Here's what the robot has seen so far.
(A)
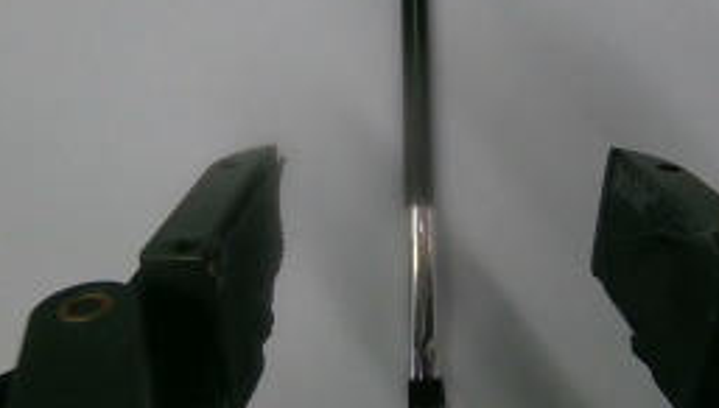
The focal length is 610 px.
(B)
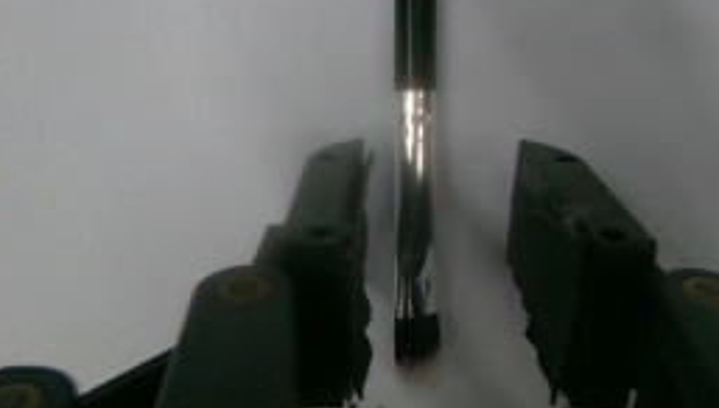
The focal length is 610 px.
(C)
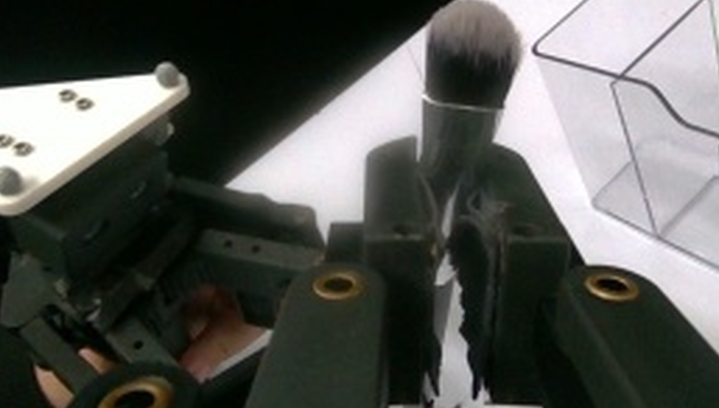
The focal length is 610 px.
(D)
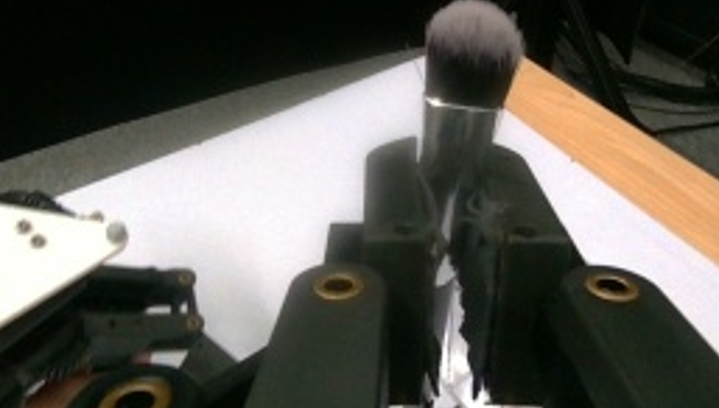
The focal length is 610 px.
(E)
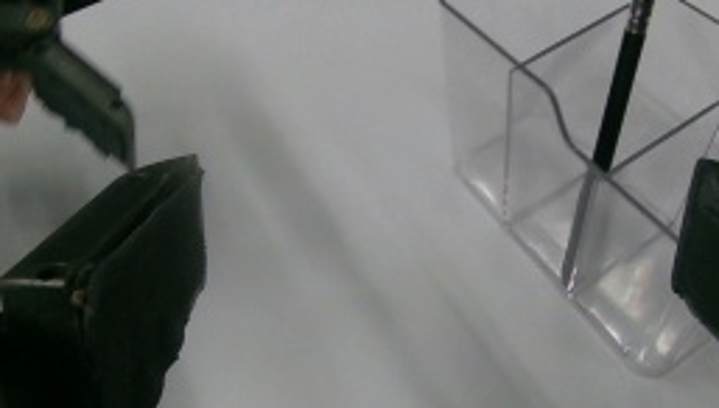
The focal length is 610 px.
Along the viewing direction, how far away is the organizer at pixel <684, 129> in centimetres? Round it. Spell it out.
Nineteen centimetres
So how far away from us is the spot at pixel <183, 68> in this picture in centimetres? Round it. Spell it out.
Thirty-six centimetres
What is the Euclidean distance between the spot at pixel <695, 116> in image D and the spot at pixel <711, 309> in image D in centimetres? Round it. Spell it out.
One hundred twenty-nine centimetres
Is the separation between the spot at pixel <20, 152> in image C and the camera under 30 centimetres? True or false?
True
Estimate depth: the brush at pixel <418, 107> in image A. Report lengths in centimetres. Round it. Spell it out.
Sixteen centimetres
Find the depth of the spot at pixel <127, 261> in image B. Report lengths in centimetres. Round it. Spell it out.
Twelve centimetres
